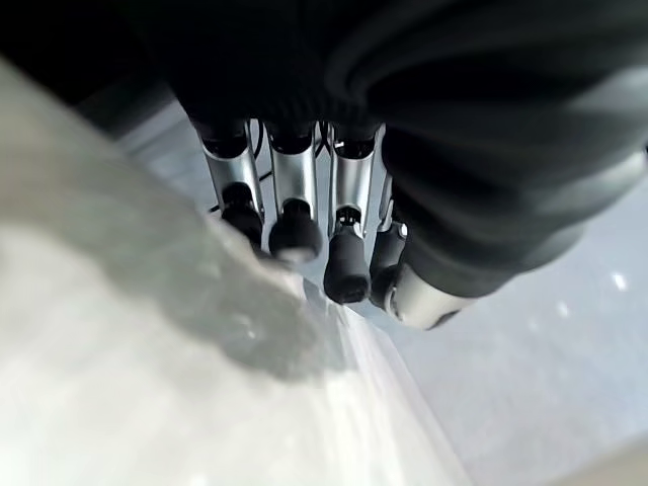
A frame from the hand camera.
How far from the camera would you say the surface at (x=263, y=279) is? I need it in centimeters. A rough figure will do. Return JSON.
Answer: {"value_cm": 10}
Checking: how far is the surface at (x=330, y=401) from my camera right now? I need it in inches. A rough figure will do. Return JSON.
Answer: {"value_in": 4}
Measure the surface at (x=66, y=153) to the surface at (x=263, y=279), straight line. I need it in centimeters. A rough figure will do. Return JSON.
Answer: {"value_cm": 6}
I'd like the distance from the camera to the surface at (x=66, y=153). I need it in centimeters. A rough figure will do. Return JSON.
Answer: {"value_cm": 8}
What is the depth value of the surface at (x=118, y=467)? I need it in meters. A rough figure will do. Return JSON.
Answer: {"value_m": 0.04}
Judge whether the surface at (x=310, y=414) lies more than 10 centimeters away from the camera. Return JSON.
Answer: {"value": false}
